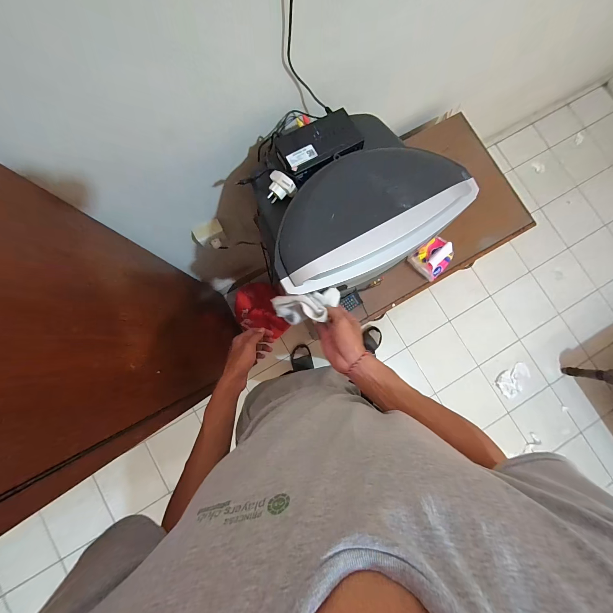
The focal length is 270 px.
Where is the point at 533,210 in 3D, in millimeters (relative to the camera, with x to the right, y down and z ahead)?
(1404, -594, 1653)

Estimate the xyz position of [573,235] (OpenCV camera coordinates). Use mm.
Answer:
(1632, -434, 1638)

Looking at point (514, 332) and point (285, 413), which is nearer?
point (285, 413)

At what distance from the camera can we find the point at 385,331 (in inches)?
59.07

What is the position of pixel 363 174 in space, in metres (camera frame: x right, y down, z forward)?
(0.111, -0.259, 0.525)

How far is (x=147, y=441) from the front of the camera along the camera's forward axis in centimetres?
135.8

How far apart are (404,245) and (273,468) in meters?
0.444

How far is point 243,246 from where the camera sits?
109.7 centimetres

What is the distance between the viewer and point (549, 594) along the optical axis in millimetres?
148

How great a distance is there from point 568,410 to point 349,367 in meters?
1.771

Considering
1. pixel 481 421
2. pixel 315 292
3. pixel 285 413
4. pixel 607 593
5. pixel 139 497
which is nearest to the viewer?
pixel 607 593

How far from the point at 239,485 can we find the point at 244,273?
104.2 cm

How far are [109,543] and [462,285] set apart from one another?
1.707 m

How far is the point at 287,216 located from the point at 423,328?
130.7 centimetres

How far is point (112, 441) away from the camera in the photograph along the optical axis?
1.004 ft

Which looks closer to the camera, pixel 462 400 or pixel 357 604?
pixel 357 604

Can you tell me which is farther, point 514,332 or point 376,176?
point 514,332

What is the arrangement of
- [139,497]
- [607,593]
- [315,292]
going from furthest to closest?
[139,497] → [315,292] → [607,593]

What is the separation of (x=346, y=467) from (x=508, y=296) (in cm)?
171.8

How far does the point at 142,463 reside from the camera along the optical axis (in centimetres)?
133.1

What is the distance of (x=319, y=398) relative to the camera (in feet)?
1.419

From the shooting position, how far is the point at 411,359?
150.8cm

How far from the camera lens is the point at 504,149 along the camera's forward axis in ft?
5.654
